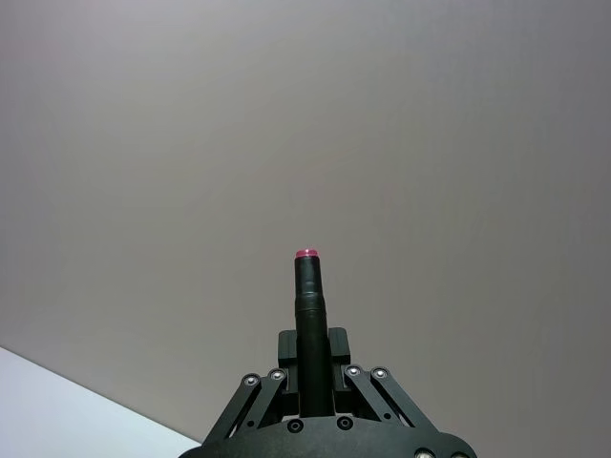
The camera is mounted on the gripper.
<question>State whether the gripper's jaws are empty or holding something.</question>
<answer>Holding something</answer>
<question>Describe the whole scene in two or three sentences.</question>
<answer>A black gripper at the bottom of the view holds a slim, dark, pen-like object with a pinkish-red end. Behind it is a plain grey-brown surface with nothing on it. A pale, whitish area shows in the lower left corner.</answer>
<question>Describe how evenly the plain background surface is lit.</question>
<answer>Fairly evenly, with soft, gradual shading</answer>
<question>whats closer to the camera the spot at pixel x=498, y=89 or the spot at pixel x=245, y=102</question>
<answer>The spot at pixel x=498, y=89</answer>
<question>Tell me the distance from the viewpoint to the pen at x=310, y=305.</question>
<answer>15.7 cm</answer>
